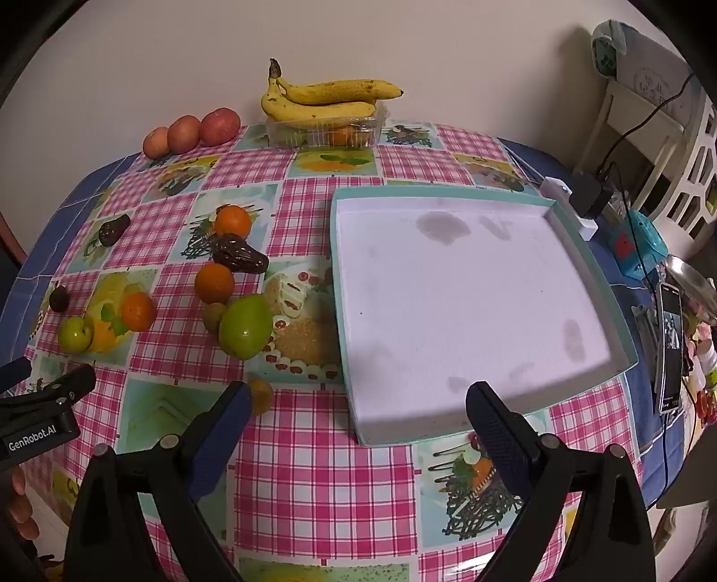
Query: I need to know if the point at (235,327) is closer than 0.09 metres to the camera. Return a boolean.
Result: False
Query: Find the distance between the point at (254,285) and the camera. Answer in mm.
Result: Roughly 238 millimetres.
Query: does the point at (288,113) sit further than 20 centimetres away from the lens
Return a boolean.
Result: True
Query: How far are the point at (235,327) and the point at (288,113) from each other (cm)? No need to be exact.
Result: Roughly 32 centimetres.
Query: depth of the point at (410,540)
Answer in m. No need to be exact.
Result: Roughly 0.13 metres.
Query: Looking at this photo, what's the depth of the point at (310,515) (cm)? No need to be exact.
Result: Roughly 14 centimetres.
